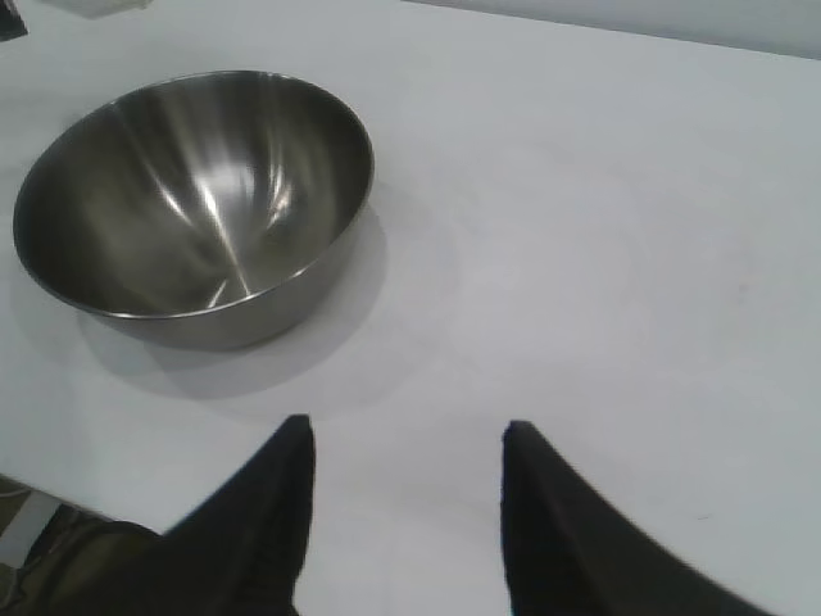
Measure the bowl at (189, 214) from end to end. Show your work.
Actual span ≈ 17.5 cm
Opposite edges: (44, 153), (349, 250)
Span in pixels = √((349 − 44)² + (250 − 153)²) = 320 px
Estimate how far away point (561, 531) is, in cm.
8.6
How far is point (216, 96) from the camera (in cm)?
41.0
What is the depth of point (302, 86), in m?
0.390
